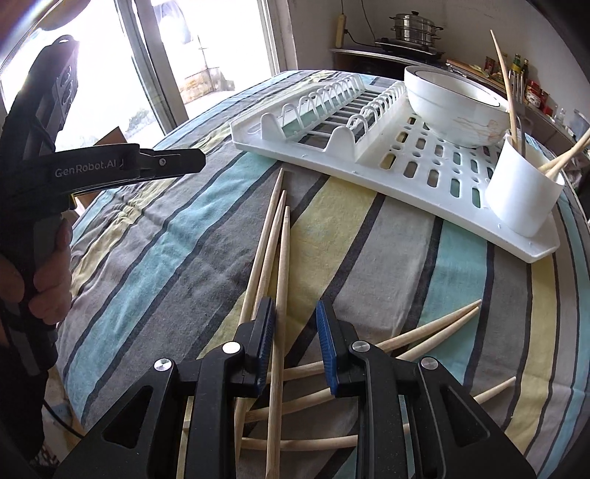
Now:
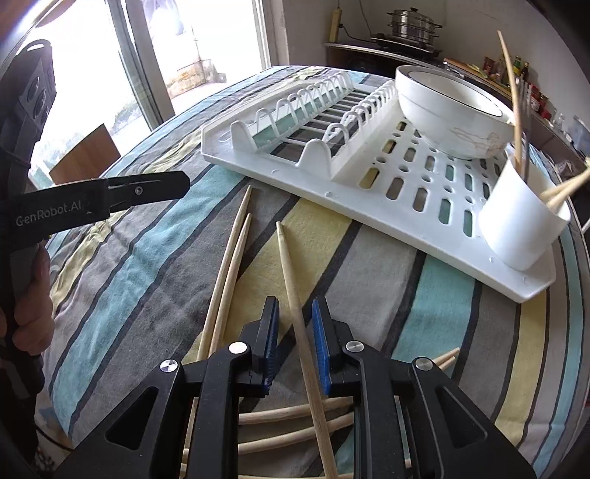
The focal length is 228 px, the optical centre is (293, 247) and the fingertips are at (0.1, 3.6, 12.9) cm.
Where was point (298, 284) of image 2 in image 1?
[334, 246]
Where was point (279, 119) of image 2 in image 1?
[302, 115]
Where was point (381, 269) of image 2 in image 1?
[406, 232]
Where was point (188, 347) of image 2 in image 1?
[229, 308]
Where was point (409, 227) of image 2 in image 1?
[426, 197]
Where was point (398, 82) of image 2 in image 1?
[406, 80]
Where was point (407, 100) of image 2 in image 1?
[416, 95]
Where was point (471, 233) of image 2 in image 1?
[479, 205]
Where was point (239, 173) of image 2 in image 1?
[271, 158]
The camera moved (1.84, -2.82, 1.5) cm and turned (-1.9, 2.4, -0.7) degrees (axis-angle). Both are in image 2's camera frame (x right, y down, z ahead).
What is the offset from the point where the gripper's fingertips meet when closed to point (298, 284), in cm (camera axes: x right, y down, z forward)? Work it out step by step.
In image 1: (334, 246)
Lens distortion: small
With the camera's turn undone = (334, 246) rotated by (1.9, -2.4, 0.7) degrees = (324, 239)
Disparity in y = 239 - 284 = -45 px
Pixels from centre = 239 - 247 = -8 px
Depth = (focal length * move down - pixels from centre * move ahead) / disparity = (228 * (-2.82) - (-8) * 1.5) / (-45) = (-642.96 - (-12)) / (-45) = -630.96 / (-45) = 14.0 cm
Right of the camera = (x - centre x) * depth / focal length = (298 - 293) * 14.0 / 228 = 0.3 cm
Down from the camera = (y - centre y) * depth / focal length = (284 - 247) * 14.0 / 228 = 2.3 cm
From the fingertips = (right, down, depth) - fingertips = (0.3, 2.3, 14.0) - (0.1, 3.6, 12.9) = (0.2, -1.3, 1.1) cm
Is that point where the fingertips would close? maybe
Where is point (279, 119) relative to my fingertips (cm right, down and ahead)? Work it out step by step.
In image 1: (302, 115)
Lens distortion: too large to triangulate
Depth ≈ 21.8 cm
Right of the camera ≈ -1.5 cm
Down from the camera ≈ -13.8 cm
From the fingertips = (right, down, depth) - fingertips = (-1.5, -13.8, 21.8) - (0.1, 3.6, 12.9) = (-1.6, -17.4, 8.9) cm
Is that point where the fingertips would close? no
